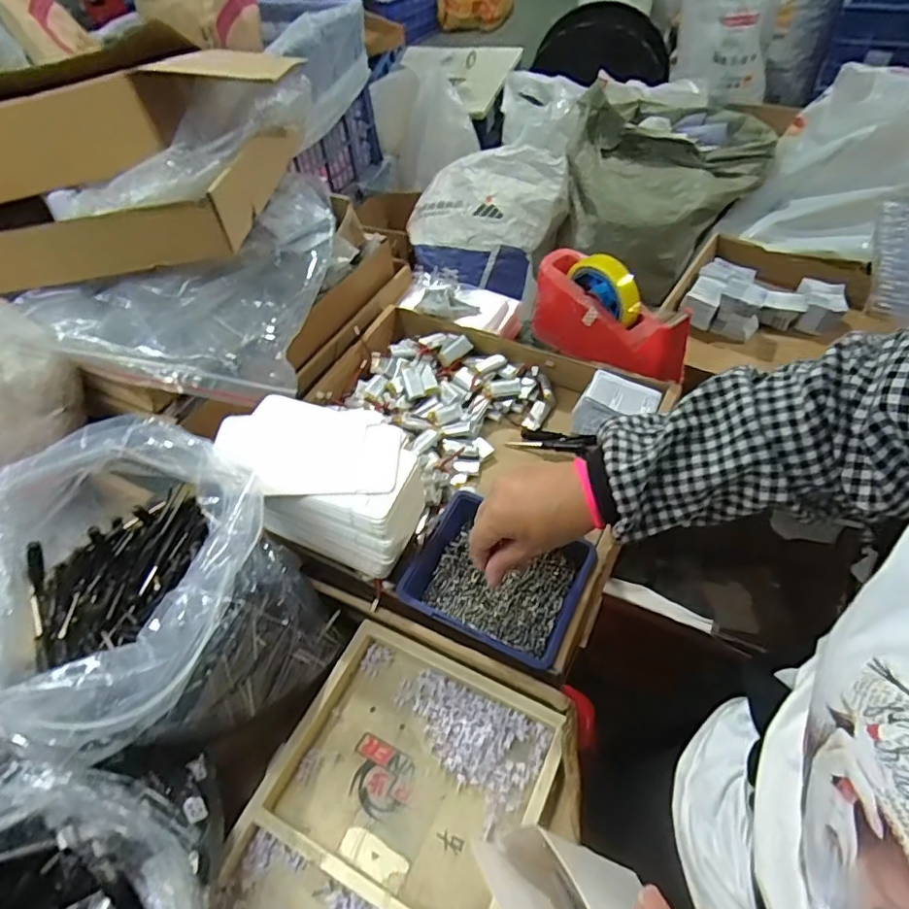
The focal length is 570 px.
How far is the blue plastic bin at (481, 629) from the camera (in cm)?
49.7
